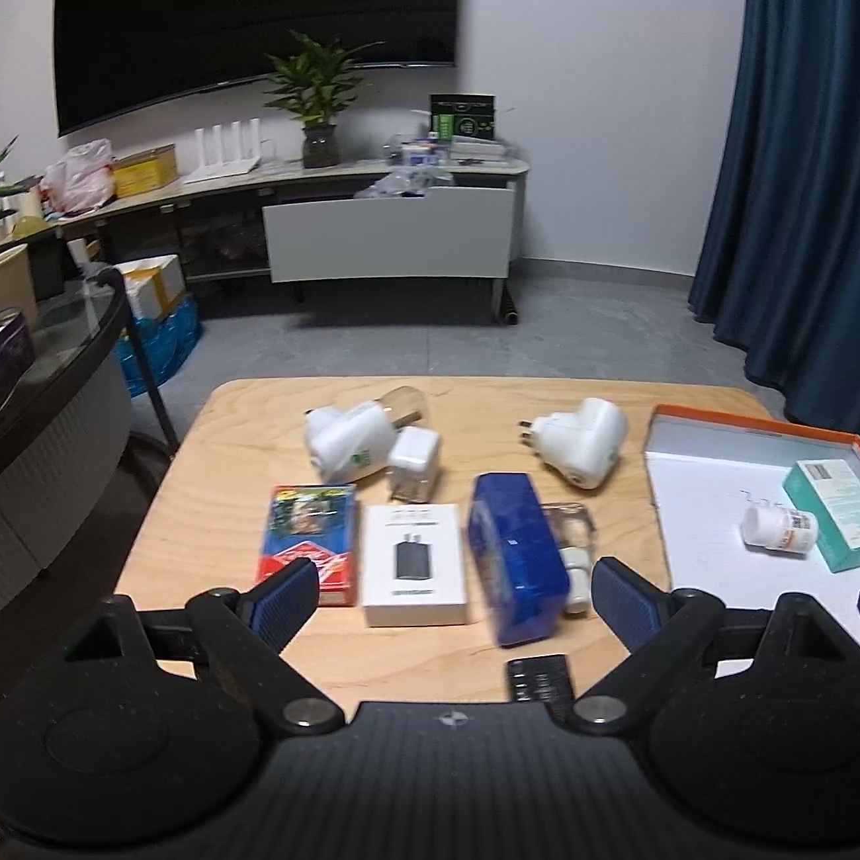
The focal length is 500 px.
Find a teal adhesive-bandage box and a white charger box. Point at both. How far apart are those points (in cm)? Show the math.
Teal adhesive-bandage box: at (857, 536), depth ≈ 27.1 cm
White charger box: at (413, 580), depth ≈ 25.7 cm
Offset across the image ≈ 31.7 cm
Depth offset = 27.1 − 25.7 = 1.4 cm
Straight-line distance = √(offset across the image² + depth offset²) = √(31.7² + 1.4²) = 31.7 cm
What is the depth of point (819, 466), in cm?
32.4
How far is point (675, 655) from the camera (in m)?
0.07
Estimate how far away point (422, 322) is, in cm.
129.1
